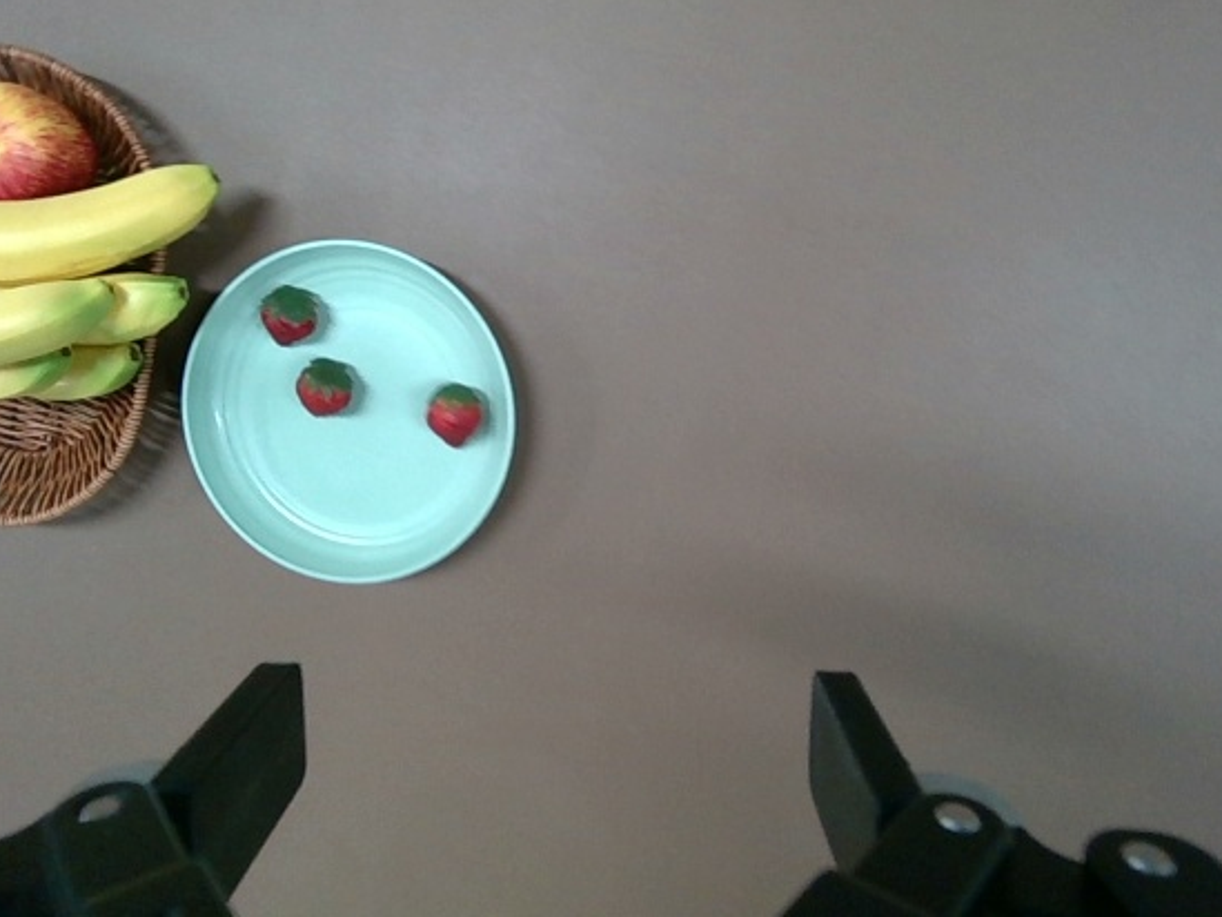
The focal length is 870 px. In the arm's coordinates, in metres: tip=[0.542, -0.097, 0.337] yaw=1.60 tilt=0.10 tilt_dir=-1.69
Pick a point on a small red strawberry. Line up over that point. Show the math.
Small red strawberry: at (455, 410)
Spot straight below the gripper: (652, 455)
Offset right in the image ~ -0.106 m
Offset up in the image ~ 0.030 m
Image right, in the arm's axes = (cos(yaw), sin(yaw)) = (cos(1.60), sin(1.60)) = (-0.029, 1.000)
Image up, in the arm's axes = (-sin(yaw), cos(yaw)) = (-1.000, -0.029)
Move = offset right * image right + offset up * image up = -0.106 * (-0.029, 1.000) + 0.030 * (-1.000, -0.029) = (-0.027, -0.107) m
Goal = tip + move = (0.542, -0.097) + (-0.027, -0.107) = (0.515, -0.204) m
Distance to move = sqrt((-0.027)**2 + (-0.107)**2) = 0.110 m
Lined up before moving (within 0.02 m)? 0.110 >= 0.02, so no
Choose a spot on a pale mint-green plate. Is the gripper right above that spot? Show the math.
Pale mint-green plate: at (355, 495)
Spot straight below the gripper: (652, 455)
Offset right in the image ~ -0.180 m
Offset up in the image ~ -0.024 m
Image right, in the arm's axes = (cos(yaw), sin(yaw)) = (cos(1.60), sin(1.60)) = (-0.029, 1.000)
Image up, in the arm's axes = (-sin(yaw), cos(yaw)) = (-1.000, -0.029)
Move = offset right * image right + offset up * image up = -0.180 * (-0.029, 1.000) + (-0.024) * (-1.000, -0.029) = (0.029, -0.179) m
Goal = tip + move = (0.542, -0.097) + (0.029, -0.179) = (0.571, -0.276) m
Distance to move = sqrt(0.029**2 + (-0.179)**2) = 0.181 m
Lined up (within 0.02 m)? 0.181 >= 0.02, so no
